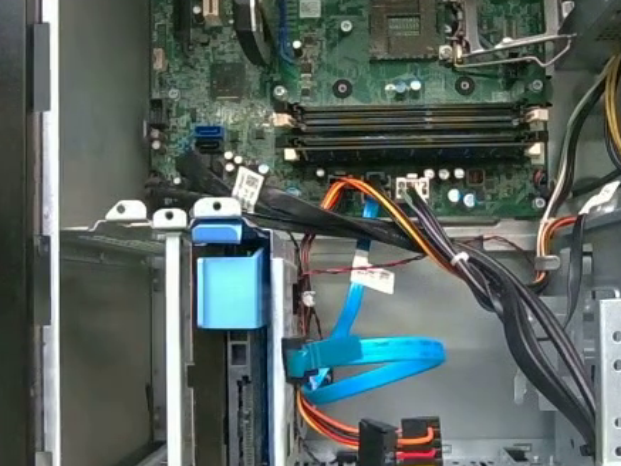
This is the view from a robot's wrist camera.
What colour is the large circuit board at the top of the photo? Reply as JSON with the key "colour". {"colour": "green"}
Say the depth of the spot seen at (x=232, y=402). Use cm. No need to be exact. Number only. 21
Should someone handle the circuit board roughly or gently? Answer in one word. Gently
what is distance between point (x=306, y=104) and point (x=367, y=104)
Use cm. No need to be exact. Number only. 4
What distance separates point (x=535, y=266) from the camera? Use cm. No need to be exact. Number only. 32
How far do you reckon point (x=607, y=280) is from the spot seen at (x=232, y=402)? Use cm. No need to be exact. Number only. 18
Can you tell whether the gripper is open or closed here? No, no gripper is clearly visible
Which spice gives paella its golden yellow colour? Saffron
